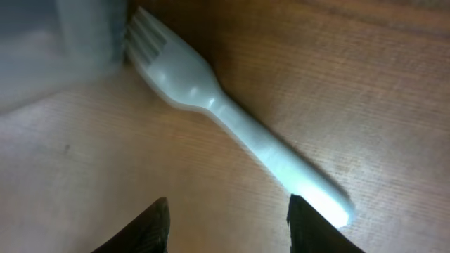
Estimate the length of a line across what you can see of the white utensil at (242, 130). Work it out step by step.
Real size ≈ 16.3 cm
Opposite edges: (128, 28), (346, 224)
Size in the image = √((346 - 128)² + (224 - 28)²) = 293 px
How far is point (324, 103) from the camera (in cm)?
11.4
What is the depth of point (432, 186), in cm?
12.2
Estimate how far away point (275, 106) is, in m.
0.12
